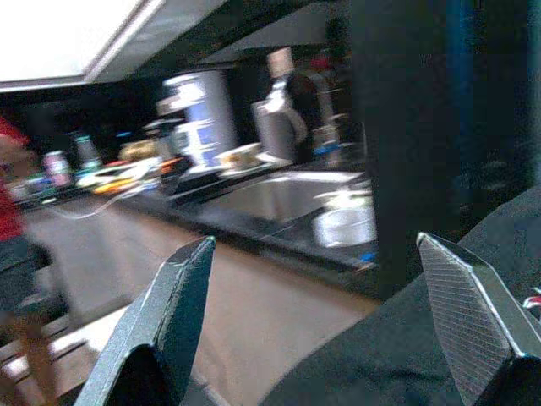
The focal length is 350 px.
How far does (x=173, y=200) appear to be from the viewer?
92.5 cm

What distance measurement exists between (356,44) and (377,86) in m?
0.043

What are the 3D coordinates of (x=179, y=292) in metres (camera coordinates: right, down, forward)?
(-0.021, 0.021, 0.077)

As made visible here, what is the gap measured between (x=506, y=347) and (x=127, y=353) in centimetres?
7.1

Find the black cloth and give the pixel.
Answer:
(423, 364)

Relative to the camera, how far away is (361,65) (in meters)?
0.307

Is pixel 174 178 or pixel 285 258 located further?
pixel 174 178

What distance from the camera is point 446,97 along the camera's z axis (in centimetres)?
26.3

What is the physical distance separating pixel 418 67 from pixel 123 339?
282 millimetres

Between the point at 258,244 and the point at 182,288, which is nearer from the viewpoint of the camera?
the point at 182,288

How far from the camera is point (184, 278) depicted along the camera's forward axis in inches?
3.21

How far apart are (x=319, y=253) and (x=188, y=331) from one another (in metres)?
0.372

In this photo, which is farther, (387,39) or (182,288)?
(387,39)

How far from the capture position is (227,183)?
3.533ft

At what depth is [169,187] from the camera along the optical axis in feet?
3.340

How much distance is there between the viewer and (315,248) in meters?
0.462

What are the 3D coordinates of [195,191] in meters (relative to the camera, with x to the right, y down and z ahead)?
(-0.217, -0.025, 0.969)

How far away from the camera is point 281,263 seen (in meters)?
0.503
